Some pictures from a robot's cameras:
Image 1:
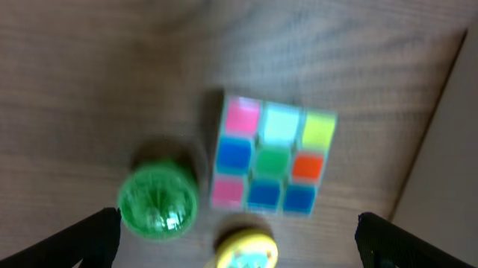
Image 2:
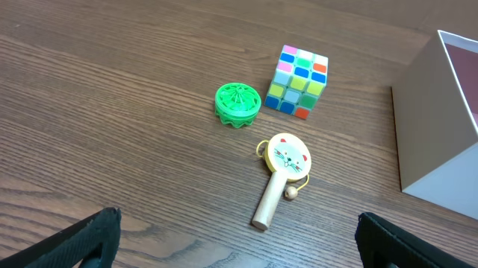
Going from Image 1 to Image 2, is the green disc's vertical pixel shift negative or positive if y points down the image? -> negative
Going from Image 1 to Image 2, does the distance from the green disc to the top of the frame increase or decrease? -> decrease
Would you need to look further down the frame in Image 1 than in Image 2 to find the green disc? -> yes
